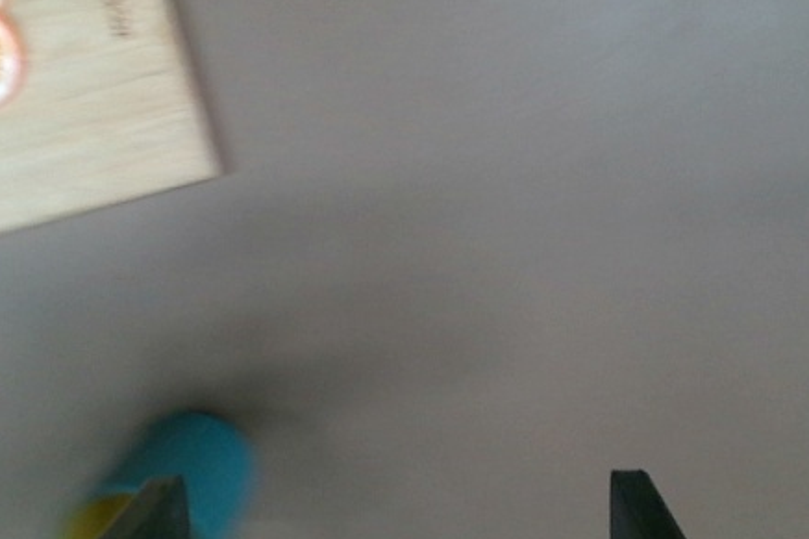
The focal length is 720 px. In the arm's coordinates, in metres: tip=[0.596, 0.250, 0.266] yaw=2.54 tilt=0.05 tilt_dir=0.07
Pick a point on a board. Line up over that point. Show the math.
Board: at (102, 128)
Where the gripper would land: (440, 262)
Gap right in the image ≈ -0.189 m
Gap up in the image ≈ 0.081 m
Image right, in the arm's axes = (cos(yaw), sin(yaw)) = (cos(2.54), sin(2.54)) = (-0.824, 0.566)
Image up, in the arm's axes = (-sin(yaw), cos(yaw)) = (-0.566, -0.824)
Move = gap right × image right + gap up × image up = -0.189 × (-0.824, 0.566) + 0.081 × (-0.566, -0.824) = (0.110, -0.174) m
Target = tip + move = (0.596, 0.250) + (0.110, -0.174) = (0.706, 0.076) m
Distance to move = √(0.110² + (-0.174)²) = 0.206 m
Lined up before moving (within 0.02 m)? 0.206 ≥ 0.02, so no
